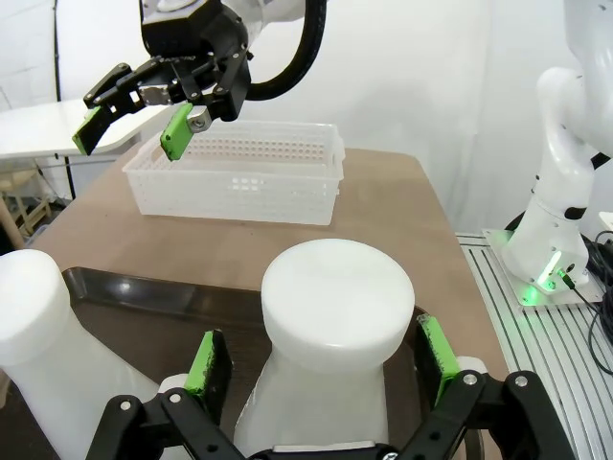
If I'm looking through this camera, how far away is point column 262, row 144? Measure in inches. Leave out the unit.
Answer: 21.9
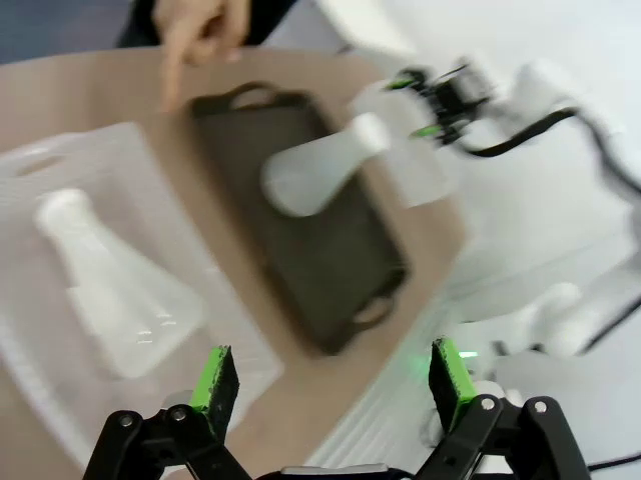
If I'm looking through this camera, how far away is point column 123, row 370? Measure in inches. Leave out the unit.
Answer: 11.6
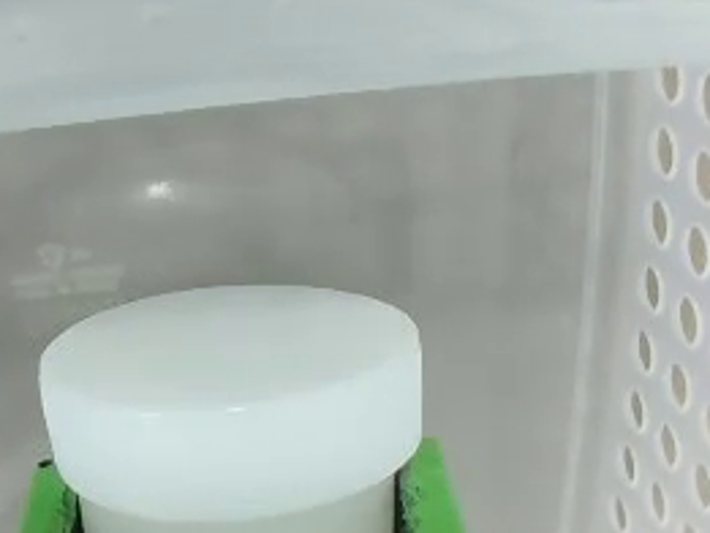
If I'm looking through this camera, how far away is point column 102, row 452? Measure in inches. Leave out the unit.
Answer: 4.9
